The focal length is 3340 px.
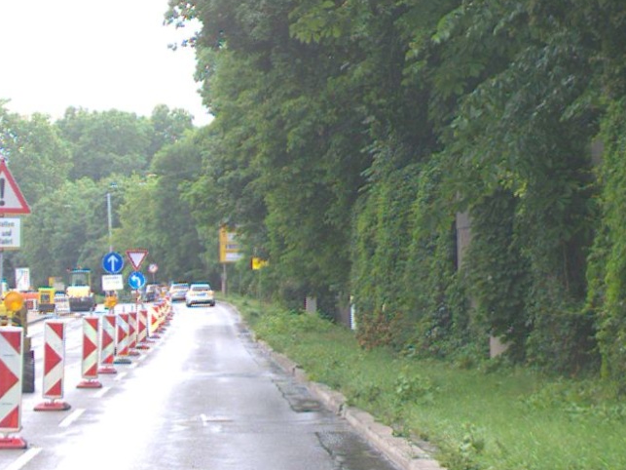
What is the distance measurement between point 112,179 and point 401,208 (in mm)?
32199

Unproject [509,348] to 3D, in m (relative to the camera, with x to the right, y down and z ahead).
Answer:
(3.25, 1.86, 55.06)

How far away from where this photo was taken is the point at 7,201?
45.9m

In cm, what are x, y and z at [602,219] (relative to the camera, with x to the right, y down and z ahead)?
(364, -19, 4197)

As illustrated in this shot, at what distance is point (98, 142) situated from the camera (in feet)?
151

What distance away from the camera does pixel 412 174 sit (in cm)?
7805

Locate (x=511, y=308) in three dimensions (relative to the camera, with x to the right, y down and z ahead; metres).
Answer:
(3.23, 1.19, 54.35)

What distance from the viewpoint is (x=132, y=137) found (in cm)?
4611

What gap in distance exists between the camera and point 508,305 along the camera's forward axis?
178 feet

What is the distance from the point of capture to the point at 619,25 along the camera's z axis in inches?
1283

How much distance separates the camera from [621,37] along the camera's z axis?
32583 millimetres

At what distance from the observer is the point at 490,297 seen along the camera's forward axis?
206 ft

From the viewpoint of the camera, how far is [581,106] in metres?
38.7
